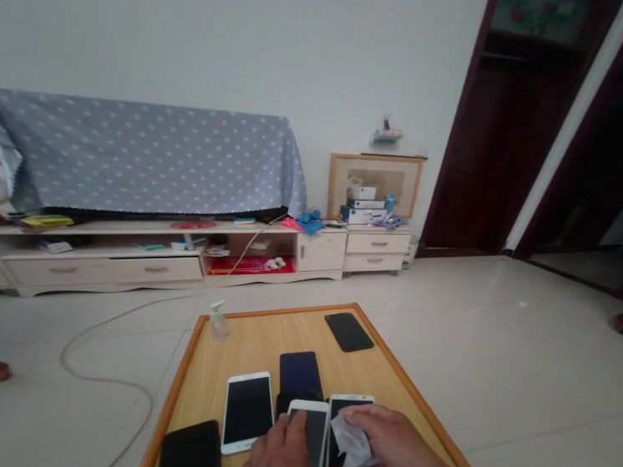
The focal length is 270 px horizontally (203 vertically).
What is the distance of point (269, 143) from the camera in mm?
1622

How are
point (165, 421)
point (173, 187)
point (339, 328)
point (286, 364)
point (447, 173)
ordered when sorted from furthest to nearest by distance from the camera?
point (447, 173)
point (173, 187)
point (339, 328)
point (286, 364)
point (165, 421)

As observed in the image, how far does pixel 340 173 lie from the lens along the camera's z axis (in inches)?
77.65

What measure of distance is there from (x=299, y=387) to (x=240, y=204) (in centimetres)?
151.5

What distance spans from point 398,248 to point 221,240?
4.115 ft

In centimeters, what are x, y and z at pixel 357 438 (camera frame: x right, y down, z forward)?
(5.6, 34.0, 28.9)

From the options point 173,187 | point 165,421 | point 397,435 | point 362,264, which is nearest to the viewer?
point 397,435

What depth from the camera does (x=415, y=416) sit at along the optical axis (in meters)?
0.387

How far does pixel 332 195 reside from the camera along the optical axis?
80.27 inches

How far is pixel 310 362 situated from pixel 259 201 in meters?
1.440

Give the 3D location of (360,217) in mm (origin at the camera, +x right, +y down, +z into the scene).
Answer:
(333, -140, 1822)

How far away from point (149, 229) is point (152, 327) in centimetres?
75.0

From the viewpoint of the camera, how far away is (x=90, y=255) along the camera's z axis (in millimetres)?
1731

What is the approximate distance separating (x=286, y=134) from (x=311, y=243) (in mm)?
821

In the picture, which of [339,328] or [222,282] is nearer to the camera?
[339,328]

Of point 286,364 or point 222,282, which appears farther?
point 222,282

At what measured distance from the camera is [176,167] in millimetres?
1640

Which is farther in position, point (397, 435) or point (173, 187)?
point (173, 187)

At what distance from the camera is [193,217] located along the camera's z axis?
184.5 cm

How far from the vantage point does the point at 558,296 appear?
1830mm

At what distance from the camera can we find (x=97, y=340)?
128.2cm

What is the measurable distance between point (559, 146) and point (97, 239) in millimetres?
3391

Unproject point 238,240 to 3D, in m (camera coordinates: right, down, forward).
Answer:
(-0.528, 0.074, 2.036)
